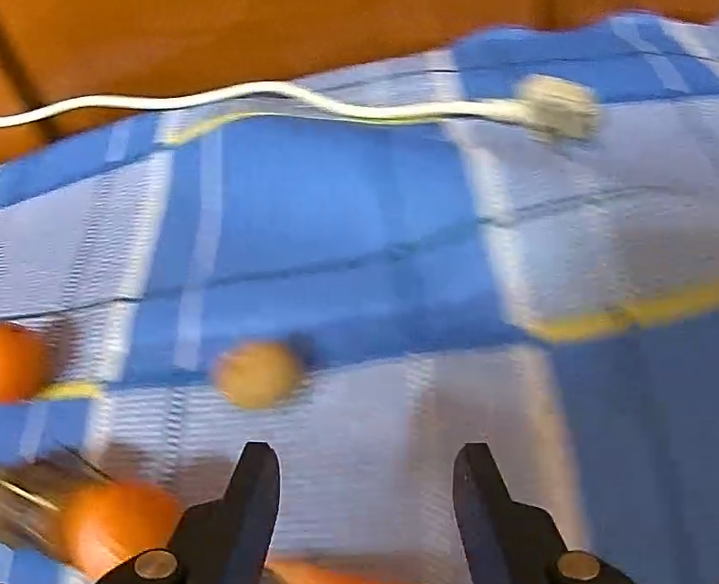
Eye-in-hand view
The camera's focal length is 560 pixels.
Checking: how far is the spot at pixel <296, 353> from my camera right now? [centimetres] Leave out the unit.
21.3
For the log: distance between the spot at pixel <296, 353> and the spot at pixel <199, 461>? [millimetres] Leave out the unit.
55
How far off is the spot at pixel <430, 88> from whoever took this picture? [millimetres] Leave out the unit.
305
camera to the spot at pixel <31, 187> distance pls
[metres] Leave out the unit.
0.340
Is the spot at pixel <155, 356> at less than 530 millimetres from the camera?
yes
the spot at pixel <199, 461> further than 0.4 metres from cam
no
